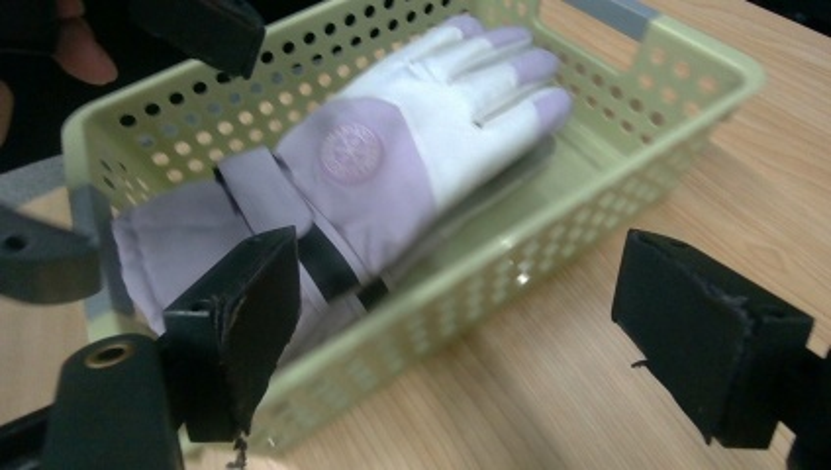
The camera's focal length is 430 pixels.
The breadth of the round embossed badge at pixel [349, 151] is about 29 millimetres.
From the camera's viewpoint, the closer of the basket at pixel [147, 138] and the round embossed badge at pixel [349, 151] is the round embossed badge.
